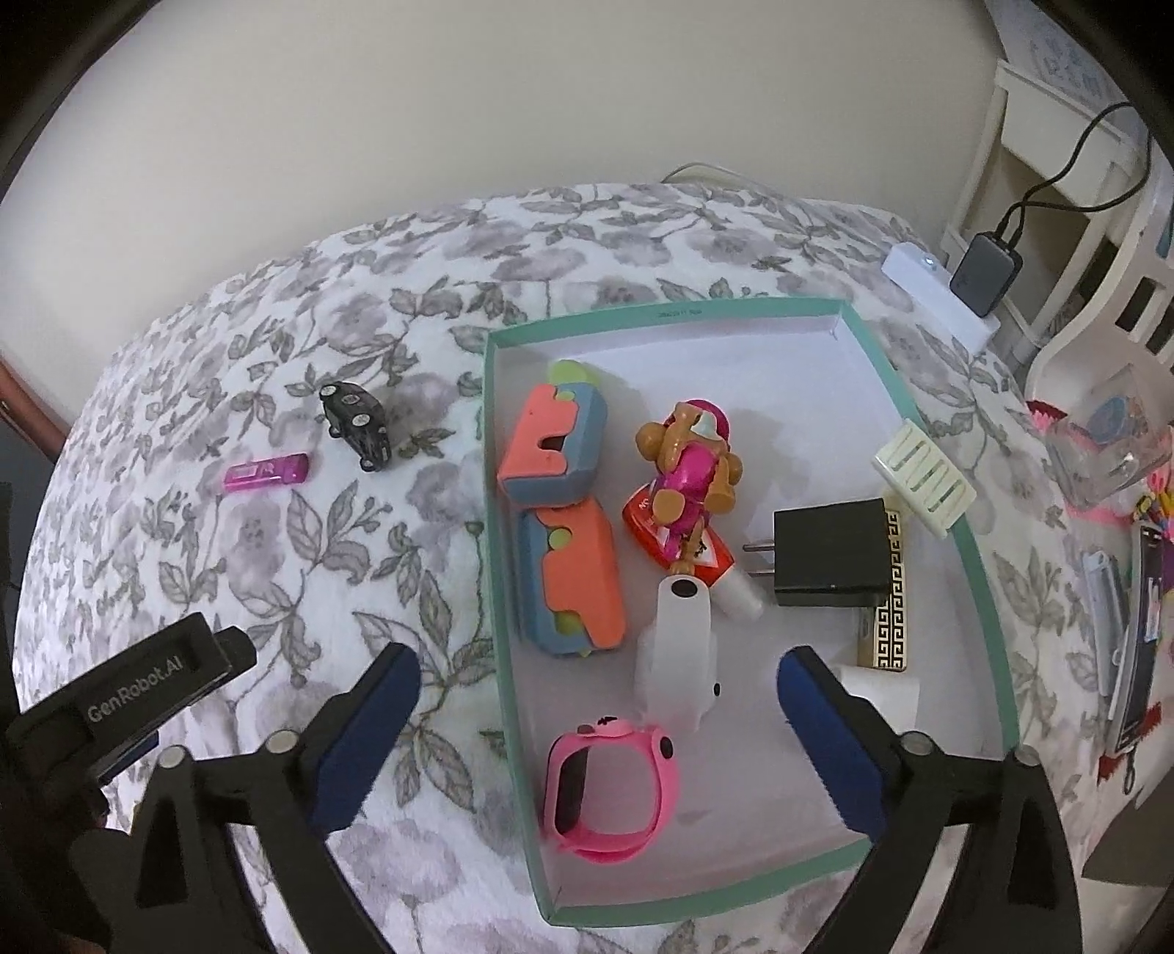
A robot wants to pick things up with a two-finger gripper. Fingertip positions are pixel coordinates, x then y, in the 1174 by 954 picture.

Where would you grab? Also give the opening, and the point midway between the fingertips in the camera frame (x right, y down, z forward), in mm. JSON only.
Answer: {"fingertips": [[852, 448], [953, 545]], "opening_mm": 73, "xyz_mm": [152, -10, 183]}

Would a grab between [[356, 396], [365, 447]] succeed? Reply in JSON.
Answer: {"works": false, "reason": "finger_hits_object"}

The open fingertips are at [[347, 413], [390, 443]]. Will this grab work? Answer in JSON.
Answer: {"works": false, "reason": "too_narrow"}

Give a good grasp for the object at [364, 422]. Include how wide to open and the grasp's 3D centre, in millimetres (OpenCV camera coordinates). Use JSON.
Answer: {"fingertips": [[333, 456], [400, 400]], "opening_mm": 53, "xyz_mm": [-136, -53, 241]}

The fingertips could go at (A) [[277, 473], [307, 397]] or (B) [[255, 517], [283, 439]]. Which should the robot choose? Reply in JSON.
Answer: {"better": "B", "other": "finger_hits_object"}

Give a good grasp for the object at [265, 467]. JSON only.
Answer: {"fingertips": [[257, 503], [271, 452]]}

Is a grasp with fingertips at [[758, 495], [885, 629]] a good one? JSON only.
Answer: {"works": true}

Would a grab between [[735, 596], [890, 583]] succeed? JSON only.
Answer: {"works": true}

